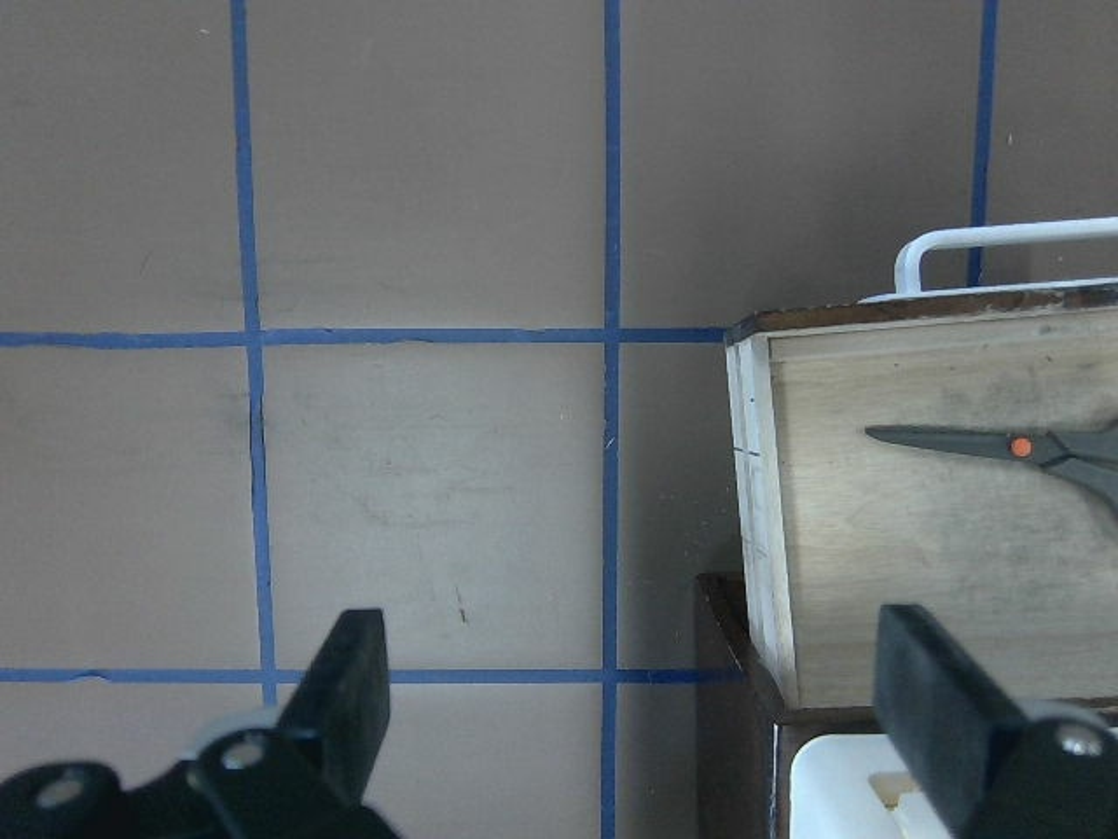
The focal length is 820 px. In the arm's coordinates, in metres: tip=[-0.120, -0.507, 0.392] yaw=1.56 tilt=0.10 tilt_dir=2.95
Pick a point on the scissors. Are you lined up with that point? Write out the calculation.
Scissors: at (1080, 458)
Going straight down, the gripper lands at: (593, 413)
Offset right in the picture ≈ 0.252 m
Offset up in the picture ≈ -0.016 m
Picture right, in the arm's axes = (cos(yaw), sin(yaw)) = (cos(1.56), sin(1.56)) = (0.011, 1.000)
Picture up, in the arm's axes = (-sin(yaw), cos(yaw)) = (-1.000, 0.011)
Move = offset right × picture right + offset up × picture up = 0.252 × (0.011, 1.000) + (-0.016) × (-1.000, 0.011) = (0.019, 0.252) m
Target = tip + move = (-0.120, -0.507) + (0.019, 0.252) = (-0.101, -0.255) m
Length of the move = √(0.019² + 0.252²) = 0.253 m
Lined up (within 0.02 m)? 0.253 ≥ 0.02, so no
